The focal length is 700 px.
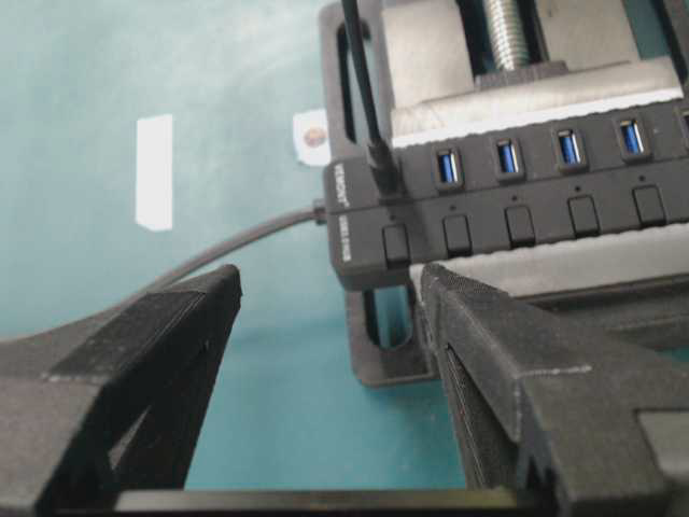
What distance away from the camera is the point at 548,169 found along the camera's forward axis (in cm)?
23.8

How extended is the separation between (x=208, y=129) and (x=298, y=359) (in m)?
0.125

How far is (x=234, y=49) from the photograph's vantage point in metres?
0.355

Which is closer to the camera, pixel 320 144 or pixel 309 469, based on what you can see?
pixel 309 469

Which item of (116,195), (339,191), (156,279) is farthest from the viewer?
(116,195)

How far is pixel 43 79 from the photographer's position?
0.373 m

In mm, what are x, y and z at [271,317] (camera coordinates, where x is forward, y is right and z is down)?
(299, -29, 21)

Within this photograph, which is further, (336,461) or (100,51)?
(100,51)

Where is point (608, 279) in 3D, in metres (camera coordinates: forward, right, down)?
(0.221, 0.085, 0.004)

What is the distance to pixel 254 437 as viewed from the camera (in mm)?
282

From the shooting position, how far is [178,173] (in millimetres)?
334

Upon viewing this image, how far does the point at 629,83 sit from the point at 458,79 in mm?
70

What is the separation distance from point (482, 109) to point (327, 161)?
8.9 centimetres

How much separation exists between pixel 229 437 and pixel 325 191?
109 mm

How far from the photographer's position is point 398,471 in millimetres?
266

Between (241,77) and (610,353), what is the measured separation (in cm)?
28.9

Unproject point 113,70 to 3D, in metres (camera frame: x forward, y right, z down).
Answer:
(0.365, -0.118, -0.103)

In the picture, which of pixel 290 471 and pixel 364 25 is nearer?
pixel 290 471

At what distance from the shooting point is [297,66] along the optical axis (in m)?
0.343

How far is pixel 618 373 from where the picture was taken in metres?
0.086

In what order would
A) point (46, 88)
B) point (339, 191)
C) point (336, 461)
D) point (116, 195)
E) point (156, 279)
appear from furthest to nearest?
point (46, 88), point (116, 195), point (156, 279), point (336, 461), point (339, 191)

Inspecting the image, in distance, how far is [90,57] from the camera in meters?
0.371

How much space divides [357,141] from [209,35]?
0.343 ft
